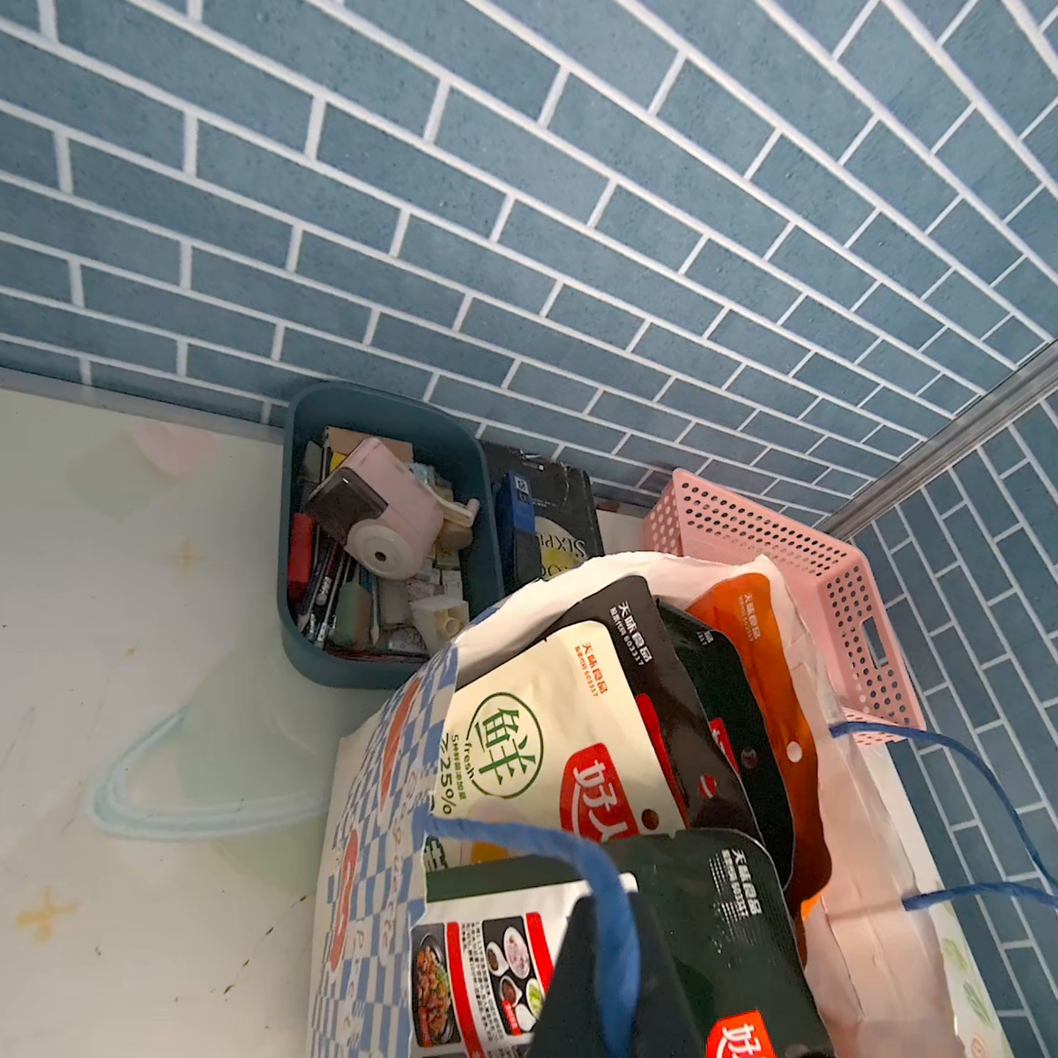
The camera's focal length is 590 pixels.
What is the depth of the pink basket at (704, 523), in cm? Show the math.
Real size ≈ 40.1 cm
Edge pixels: (672, 479), (912, 683)
Apparent size = √((912 - 672)² + (683 - 479)²) = 315 px
Depth = focal length × real size / apparent size = 590 × 40.1 / 315 = 75.1 cm
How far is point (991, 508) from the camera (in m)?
0.762
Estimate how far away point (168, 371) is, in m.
0.477
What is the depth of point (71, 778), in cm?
34.2
